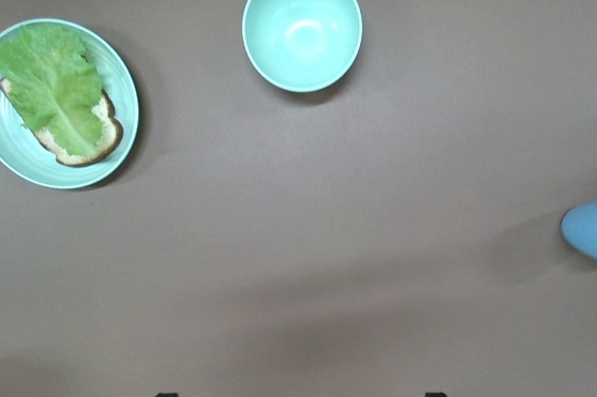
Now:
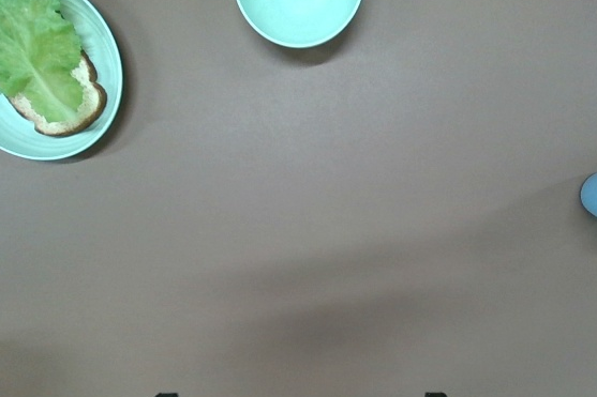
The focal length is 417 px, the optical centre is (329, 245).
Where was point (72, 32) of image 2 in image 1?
[94, 74]
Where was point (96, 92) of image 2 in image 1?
[114, 127]
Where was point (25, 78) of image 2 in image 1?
[50, 114]
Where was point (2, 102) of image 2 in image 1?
[27, 135]
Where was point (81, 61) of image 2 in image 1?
[101, 99]
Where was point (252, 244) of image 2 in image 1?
[254, 268]
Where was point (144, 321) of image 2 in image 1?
[150, 340]
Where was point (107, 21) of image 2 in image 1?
[126, 63]
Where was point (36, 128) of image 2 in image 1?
[57, 159]
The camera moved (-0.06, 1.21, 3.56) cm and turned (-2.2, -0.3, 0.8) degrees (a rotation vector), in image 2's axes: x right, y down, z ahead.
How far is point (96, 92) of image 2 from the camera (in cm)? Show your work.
In image 1: (114, 127)
Lens distortion: small
Without the rotation = (114, 127) rotated by (2.2, 0.3, -0.8) degrees = (113, 113)
Shift in y = 113 − 92 = 21 px
Pixels from centre = 113 − 245 = -132 px
Depth = (focal length × move down − pixels from centre × move ahead) / shift = (417 × 1.21 − (-132) × 3.56) / 21 = (504.57 − (-469.92)) / 21 = 974.49 / 21 = 46.4 cm
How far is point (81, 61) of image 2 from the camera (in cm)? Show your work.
In image 1: (101, 99)
Lens distortion: small
Without the rotation = (101, 99) rotated by (2.2, 0.3, -0.8) degrees = (98, 84)
Shift in y = 84 − 61 = 23 px
Pixels from centre = 84 − 245 = -161 px
Depth = (focal length × move down − pixels from centre × move ahead) / shift = (417 × 1.21 − (-161) × 3.56) / 23 = (504.57 − (-573.16)) / 23 = 1077.73 / 23 = 46.9 cm
